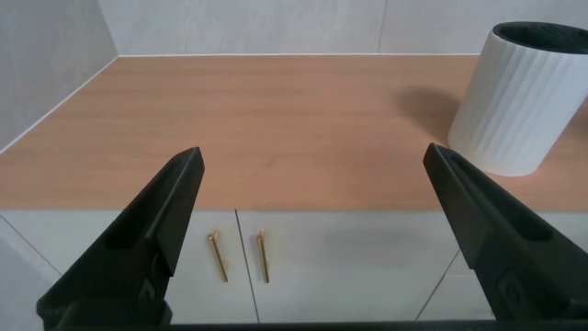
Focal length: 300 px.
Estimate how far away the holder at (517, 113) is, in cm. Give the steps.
Physical size ~ 24.1 cm
Endpoints: (494, 173), (554, 24)
Size in pixels = sqrt((554 - 494)**2 + (173 - 24)**2) = 161 px
Distance from the camera = focal length * physical size / size in pixels = 300 * 24.1 / 161 = 44.9 cm
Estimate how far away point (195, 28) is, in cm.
84.5
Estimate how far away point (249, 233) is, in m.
0.51
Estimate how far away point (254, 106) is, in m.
0.66
